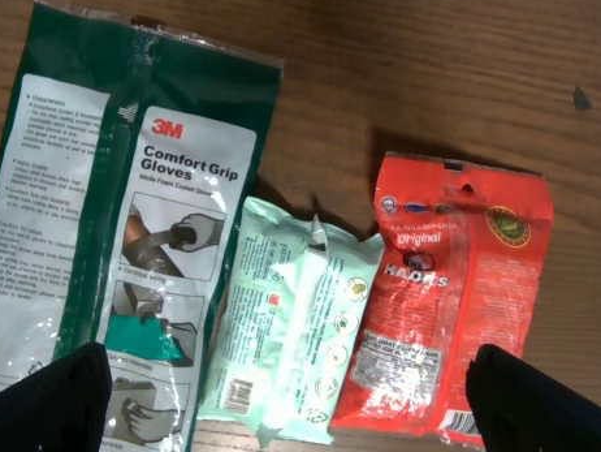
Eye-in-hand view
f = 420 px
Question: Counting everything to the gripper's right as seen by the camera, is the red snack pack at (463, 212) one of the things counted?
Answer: yes

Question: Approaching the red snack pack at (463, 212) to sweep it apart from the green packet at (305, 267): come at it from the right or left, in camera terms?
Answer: left

